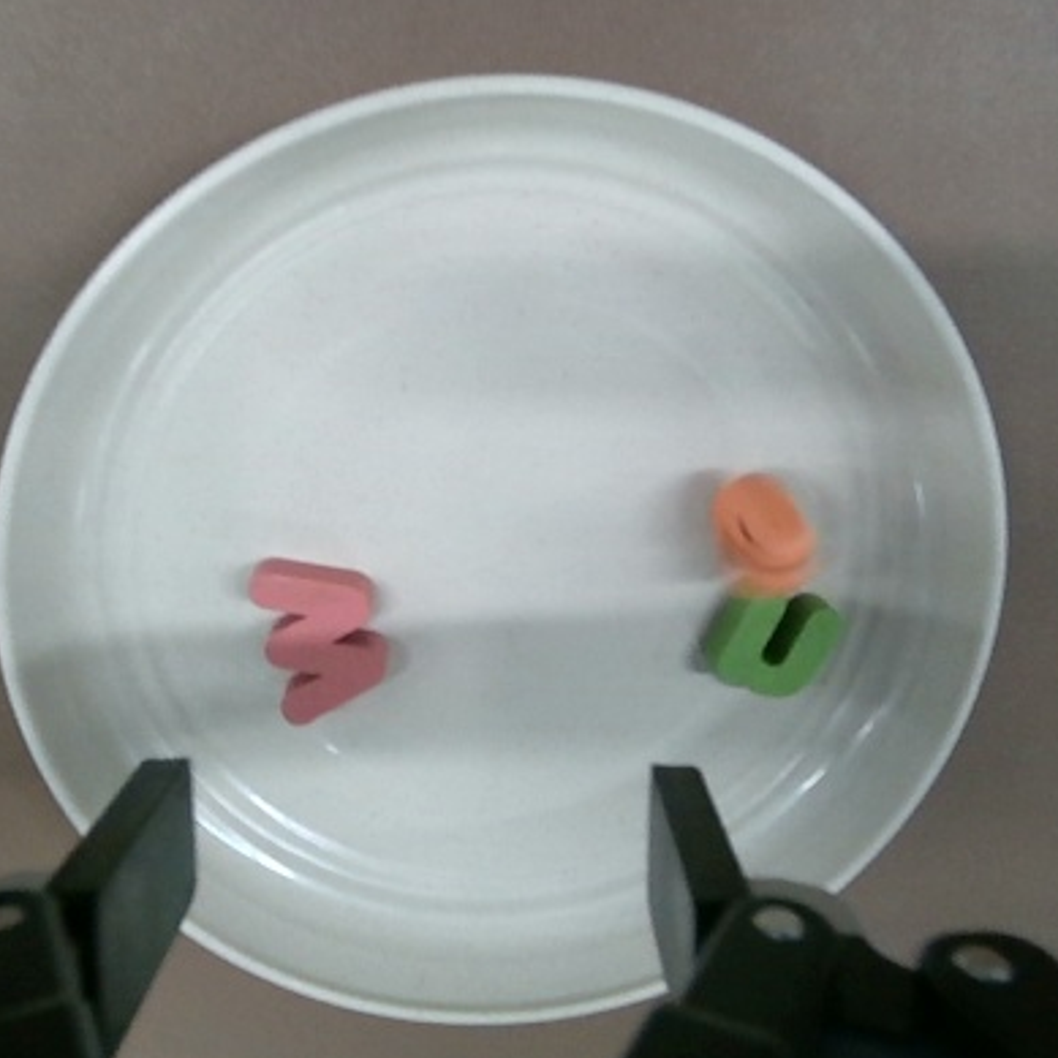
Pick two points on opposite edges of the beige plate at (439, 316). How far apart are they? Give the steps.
True size ≈ 19.6 cm
Opposite edges: (55, 797), (935, 292)
Size in the image = sqrt((935 - 55)^2 + (797 - 292)^2) = 1015 px
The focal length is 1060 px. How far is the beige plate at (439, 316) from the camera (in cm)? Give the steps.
Depth = focal length * true size / size in the image = 1060 * 19.6 / 1015 = 20.5 cm
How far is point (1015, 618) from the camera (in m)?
0.24
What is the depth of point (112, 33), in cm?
19.7
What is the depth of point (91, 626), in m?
0.21
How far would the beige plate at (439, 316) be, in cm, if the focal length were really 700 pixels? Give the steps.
Depth = focal length * true size / size in the image = 700 * 19.6 / 1015 = 13.5 cm
